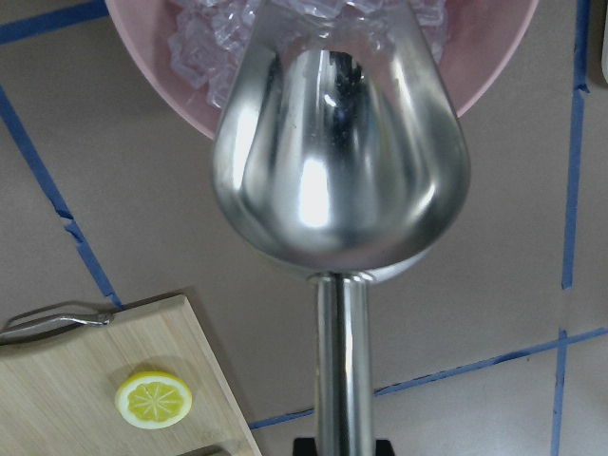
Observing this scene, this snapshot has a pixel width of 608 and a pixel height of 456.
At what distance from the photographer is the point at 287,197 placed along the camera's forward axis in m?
0.105

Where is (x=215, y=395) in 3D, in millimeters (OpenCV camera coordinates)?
(-83, 157, 407)

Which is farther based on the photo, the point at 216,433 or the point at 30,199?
the point at 216,433

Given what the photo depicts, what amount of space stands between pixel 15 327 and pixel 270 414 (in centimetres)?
24.8

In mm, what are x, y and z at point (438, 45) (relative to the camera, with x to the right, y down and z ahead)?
(76, -103, 249)

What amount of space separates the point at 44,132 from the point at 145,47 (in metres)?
0.140

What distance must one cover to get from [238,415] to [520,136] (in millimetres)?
358

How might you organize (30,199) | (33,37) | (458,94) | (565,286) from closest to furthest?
(458,94) < (33,37) < (30,199) < (565,286)

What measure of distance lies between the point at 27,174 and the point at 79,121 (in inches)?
2.21

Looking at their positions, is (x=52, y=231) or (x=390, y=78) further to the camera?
(x=52, y=231)

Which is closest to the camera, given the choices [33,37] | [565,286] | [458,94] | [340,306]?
[340,306]

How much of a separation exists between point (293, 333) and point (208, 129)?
0.244m

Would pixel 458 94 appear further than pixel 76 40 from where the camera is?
No

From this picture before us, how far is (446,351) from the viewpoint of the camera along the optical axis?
1.455ft

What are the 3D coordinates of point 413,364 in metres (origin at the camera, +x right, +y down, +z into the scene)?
(0.110, 0.140, 0.446)

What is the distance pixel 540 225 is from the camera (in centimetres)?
38.6

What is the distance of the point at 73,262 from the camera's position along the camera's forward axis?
344mm

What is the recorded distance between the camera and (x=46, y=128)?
0.295m

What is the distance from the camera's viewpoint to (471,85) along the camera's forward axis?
22.8 cm

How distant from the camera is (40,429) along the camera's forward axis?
15.64 inches

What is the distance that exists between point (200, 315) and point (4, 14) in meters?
0.255

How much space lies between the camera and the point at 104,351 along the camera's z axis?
1.200ft

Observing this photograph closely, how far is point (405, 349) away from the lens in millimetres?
435
